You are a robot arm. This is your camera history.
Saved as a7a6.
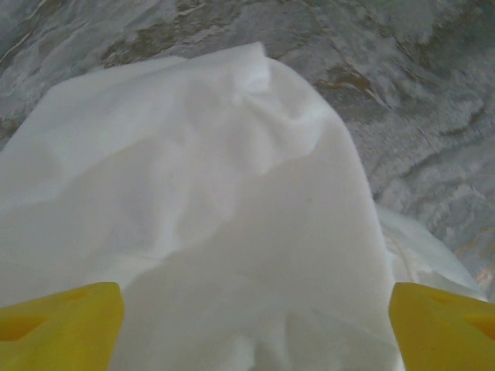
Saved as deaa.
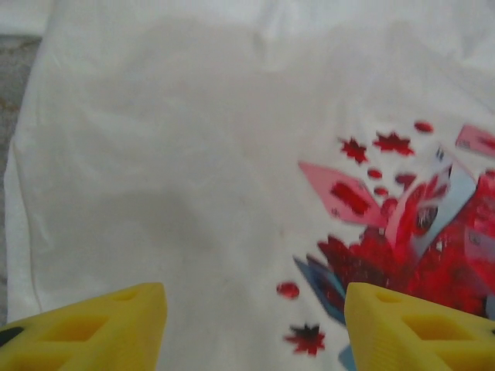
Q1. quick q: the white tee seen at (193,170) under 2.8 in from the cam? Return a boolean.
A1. False

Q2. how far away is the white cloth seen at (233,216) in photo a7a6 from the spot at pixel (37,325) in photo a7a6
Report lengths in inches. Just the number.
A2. 3.7

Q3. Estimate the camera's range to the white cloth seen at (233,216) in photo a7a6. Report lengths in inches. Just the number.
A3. 6.0

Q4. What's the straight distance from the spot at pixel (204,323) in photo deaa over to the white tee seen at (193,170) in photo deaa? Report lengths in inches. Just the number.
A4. 3.2

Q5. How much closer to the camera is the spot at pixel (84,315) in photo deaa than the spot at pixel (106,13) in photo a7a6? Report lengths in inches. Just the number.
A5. 6.5

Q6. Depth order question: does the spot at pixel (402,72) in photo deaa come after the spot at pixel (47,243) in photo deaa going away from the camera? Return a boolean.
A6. True

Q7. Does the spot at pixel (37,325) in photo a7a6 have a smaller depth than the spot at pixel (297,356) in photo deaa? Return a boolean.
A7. True

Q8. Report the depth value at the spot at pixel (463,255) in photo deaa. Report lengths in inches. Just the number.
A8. 7.3

